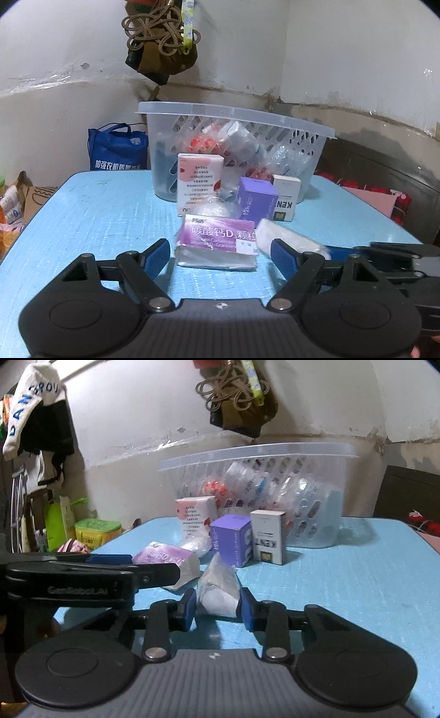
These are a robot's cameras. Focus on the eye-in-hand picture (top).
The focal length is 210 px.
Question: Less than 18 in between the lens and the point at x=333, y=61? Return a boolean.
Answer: False

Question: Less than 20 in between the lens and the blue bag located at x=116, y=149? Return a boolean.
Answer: False

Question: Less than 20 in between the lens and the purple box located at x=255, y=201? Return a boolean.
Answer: True

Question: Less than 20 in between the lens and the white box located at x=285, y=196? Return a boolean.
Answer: True

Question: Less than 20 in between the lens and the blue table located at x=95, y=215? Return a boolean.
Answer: True

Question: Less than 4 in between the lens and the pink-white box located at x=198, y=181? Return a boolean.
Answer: False

